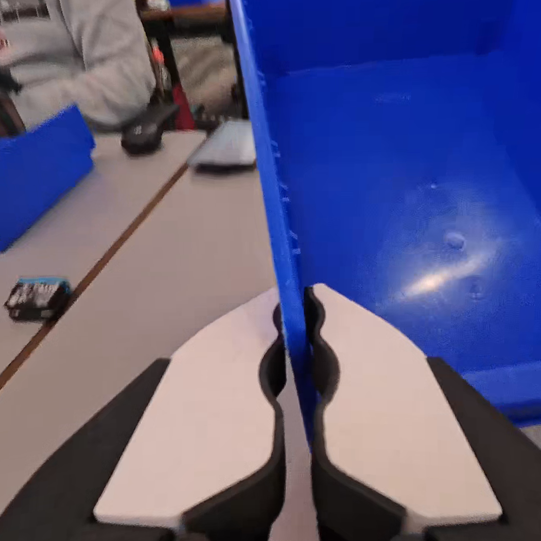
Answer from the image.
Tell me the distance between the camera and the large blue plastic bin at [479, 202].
0.244 m

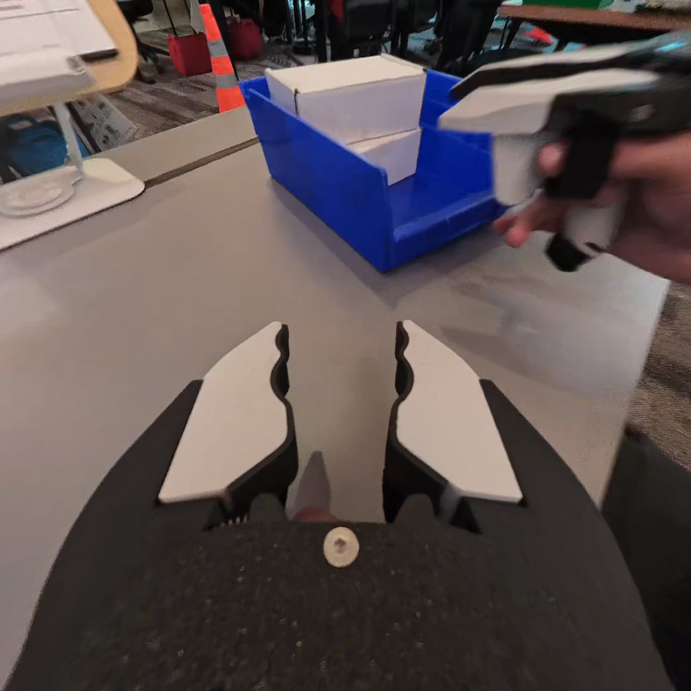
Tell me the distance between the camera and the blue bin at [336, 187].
0.274 m

